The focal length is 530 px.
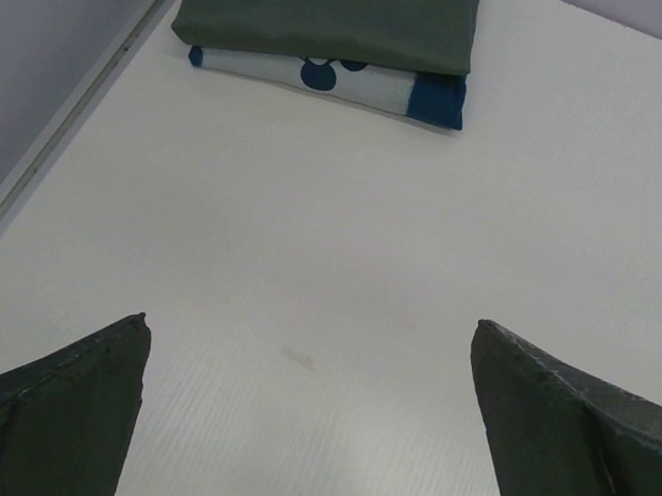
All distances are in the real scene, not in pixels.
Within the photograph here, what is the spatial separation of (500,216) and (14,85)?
39.4 centimetres

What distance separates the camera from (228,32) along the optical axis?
0.40 metres

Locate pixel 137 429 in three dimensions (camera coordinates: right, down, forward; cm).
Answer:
(-12.5, 11.8, 34.3)

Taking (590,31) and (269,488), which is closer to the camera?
(269,488)

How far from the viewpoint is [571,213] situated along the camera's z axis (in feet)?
1.37

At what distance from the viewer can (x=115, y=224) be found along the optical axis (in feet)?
1.29

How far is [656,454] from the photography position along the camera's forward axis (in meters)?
0.07

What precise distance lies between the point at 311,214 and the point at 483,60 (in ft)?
0.71

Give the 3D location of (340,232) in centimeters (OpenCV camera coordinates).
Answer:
(0.7, -1.2, 40.0)

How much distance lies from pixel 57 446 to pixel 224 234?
0.30 metres

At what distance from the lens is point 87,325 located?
36.5 centimetres

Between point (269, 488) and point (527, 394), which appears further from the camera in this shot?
point (269, 488)

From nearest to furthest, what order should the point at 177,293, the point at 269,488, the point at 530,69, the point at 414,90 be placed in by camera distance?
the point at 269,488
the point at 177,293
the point at 414,90
the point at 530,69

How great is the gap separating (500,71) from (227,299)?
1.011 ft

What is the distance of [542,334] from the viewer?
38.1 centimetres

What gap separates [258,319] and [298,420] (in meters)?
0.07

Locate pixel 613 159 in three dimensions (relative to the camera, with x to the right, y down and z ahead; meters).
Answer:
(0.239, -0.075, 0.438)

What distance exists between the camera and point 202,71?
17.44 inches

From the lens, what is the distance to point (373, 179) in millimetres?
417

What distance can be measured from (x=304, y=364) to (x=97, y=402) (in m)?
0.26

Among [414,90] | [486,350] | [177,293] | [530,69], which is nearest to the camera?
[486,350]

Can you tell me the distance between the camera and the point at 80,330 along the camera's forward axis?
364mm

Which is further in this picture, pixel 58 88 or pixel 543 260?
pixel 58 88
